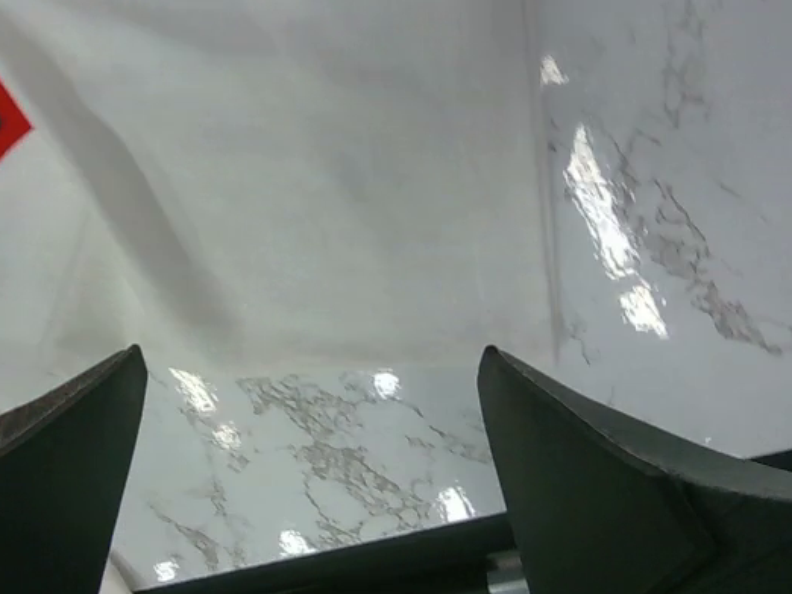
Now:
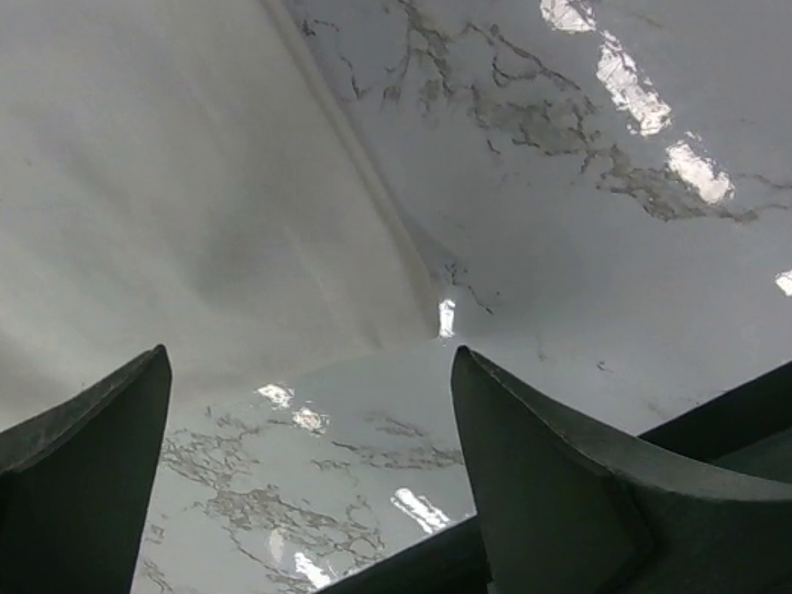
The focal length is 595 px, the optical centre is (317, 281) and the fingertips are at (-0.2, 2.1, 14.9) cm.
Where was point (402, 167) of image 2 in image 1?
[573, 251]
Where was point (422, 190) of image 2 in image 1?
[579, 269]
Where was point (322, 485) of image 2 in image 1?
[404, 457]
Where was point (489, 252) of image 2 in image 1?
[605, 323]
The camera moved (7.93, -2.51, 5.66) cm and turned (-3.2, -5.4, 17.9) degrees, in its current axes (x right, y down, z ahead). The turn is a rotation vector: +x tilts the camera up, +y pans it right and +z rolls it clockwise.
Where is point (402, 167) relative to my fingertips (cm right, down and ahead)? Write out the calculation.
Same point in image 1: (573, 251)
Lens distortion: small
Corrected for the turn = (573, 251) rotated by (3.2, 5.4, -17.9) degrees = (616, 125)
Parallax in x = 616 - 402 = 214 px
Pixels from centre = 616 - 317 = 299 px
Depth = (focal length * move right - pixels from centre * move ahead) / parallax = (595 * 7.93 - 299 * 5.66) / 214 = (4718.35 - 1692.34) / 214 = 3026.01 / 214 = 14.1 cm
Right of the camera = (x - centre x) * depth / focal length = (402 - 317) * 14.1 / 595 = 2.0 cm
Down from the camera = (y - centre y) * depth / focal length = (167 - 281) * 14.1 / 595 = -2.7 cm
Offset = (right, down, depth) - fingertips = (2.0, -2.7, 14.1) - (-0.2, 2.1, 14.9) = (2.2, -4.8, -0.8) cm
If I closed now, would that point be between the fingertips? no
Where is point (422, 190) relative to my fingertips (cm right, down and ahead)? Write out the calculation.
Same point in image 1: (579, 269)
Lens distortion: small
Corrected for the turn = (579, 269) rotated by (3.2, 5.4, -17.9) degrees = (627, 141)
Parallax in x = 627 - 422 = 205 px
Pixels from centre = 627 - 317 = 310 px
Depth = (focal length * move right - pixels from centre * move ahead) / parallax = (595 * 7.93 - 310 * 5.66) / 205 = (4718.35 - 1754.6) / 205 = 2963.75 / 205 = 14.5 cm
Right of the camera = (x - centre x) * depth / focal length = (422 - 317) * 14.5 / 595 = 2.6 cm
Down from the camera = (y - centre y) * depth / focal length = (190 - 281) * 14.5 / 595 = -2.2 cm
Offset = (right, down, depth) - fingertips = (2.6, -2.2, 14.5) - (-0.2, 2.1, 14.9) = (2.8, -4.3, -0.4) cm
If I closed now, would that point be between the fingertips? no
